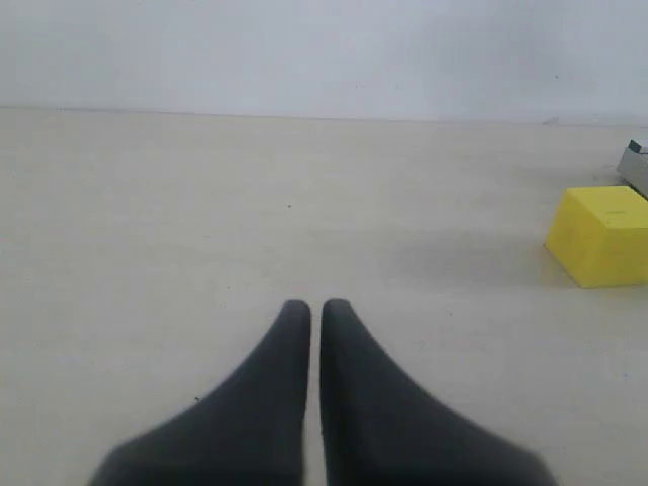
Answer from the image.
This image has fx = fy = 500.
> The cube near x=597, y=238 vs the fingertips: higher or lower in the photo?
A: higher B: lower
A
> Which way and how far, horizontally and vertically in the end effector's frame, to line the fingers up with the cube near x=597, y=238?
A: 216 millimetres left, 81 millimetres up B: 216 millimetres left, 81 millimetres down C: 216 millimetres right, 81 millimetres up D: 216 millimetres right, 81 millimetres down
D
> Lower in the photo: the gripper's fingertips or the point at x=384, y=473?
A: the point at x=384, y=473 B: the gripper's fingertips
A
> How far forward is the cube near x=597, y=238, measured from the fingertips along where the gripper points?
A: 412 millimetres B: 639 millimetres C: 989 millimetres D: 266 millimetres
D
